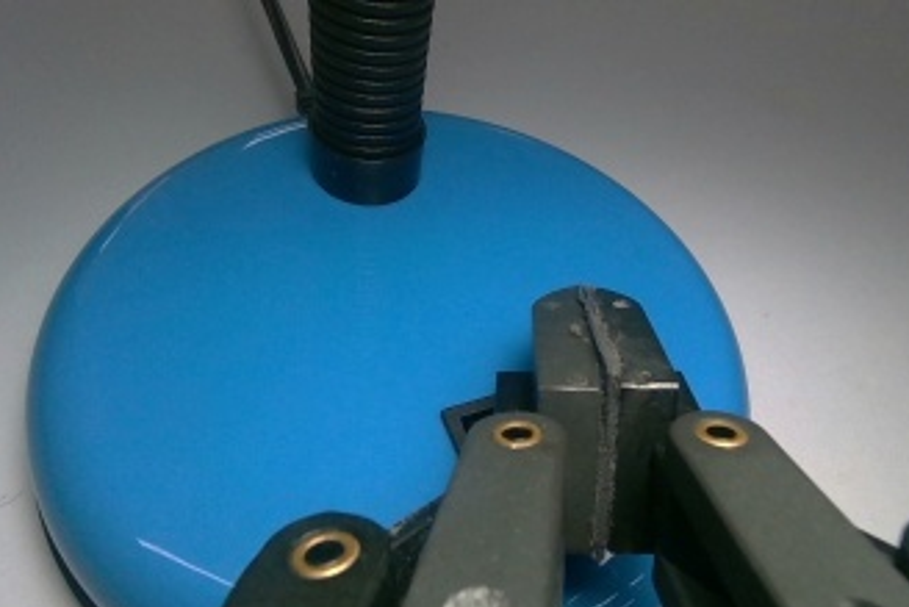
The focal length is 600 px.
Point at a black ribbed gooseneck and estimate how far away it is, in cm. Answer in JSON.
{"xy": [369, 34], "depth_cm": 10.6}
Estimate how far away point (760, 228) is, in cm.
18.9
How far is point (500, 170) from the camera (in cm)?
14.2
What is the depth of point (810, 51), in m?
0.276
